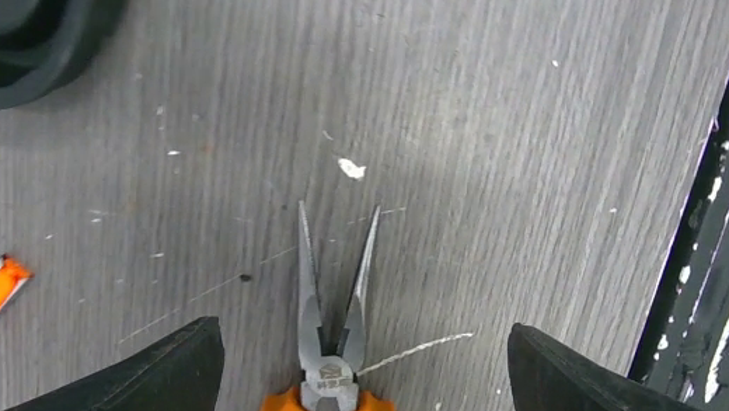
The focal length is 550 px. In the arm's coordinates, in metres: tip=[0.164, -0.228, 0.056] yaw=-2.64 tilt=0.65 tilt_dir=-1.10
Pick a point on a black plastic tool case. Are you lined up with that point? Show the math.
Black plastic tool case: at (21, 3)
Where the gripper would land if lowered vertically: (362, 302)
Offset right in the picture: about -0.091 m
Offset up in the picture: about 0.085 m
Picture right, in the arm's axes = (cos(yaw), sin(yaw)) = (cos(-2.64), sin(-2.64)) = (-0.877, -0.481)
Picture up, in the arm's axes = (-sin(yaw), cos(yaw)) = (0.481, -0.877)
Move = offset right * picture right + offset up * picture up = -0.091 * (-0.877, -0.481) + 0.085 * (0.481, -0.877) = (0.121, -0.031) m
Goal = tip + move = (0.164, -0.228) + (0.121, -0.031) = (0.285, -0.259) m
Distance to move = sqrt(0.121^2 + (-0.031)^2) = 0.125 m
Lined up (within 0.02 m)? 0.125 >= 0.02, so no
